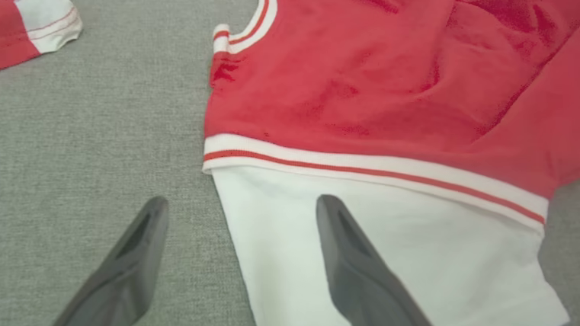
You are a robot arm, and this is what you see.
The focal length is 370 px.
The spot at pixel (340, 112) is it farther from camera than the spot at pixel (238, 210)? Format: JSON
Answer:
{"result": true}
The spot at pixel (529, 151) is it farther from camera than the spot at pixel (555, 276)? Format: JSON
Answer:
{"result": true}
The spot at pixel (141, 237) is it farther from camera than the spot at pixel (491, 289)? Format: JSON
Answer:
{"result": false}
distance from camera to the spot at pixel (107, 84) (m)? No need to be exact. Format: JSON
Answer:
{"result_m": 0.20}
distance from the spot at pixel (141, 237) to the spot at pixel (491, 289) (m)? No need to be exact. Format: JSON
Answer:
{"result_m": 0.15}
